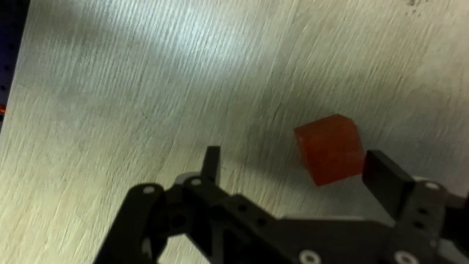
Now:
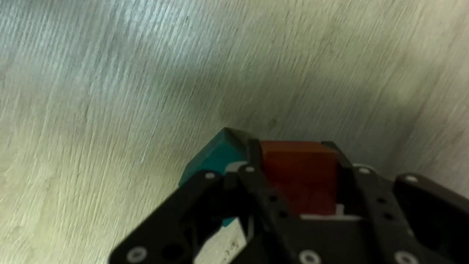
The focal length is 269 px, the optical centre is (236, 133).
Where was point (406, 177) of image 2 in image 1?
on the gripper
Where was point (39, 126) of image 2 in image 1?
hidden
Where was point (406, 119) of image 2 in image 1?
out of view
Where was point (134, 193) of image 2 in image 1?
out of view
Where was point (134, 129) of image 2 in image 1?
hidden
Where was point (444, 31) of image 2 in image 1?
out of view
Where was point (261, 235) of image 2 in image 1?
on the gripper
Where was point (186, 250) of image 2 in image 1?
on the gripper
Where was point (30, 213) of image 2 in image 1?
out of view
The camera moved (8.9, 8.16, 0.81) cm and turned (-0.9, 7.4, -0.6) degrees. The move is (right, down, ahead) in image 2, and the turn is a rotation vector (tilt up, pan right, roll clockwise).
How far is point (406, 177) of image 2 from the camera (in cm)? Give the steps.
In image 1: it moves with the camera, so can't triangulate
Estimated depth ≈ 11.9 cm
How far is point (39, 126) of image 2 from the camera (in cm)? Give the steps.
In image 1: hidden, so can't triangulate
Estimated depth ≈ 23.1 cm
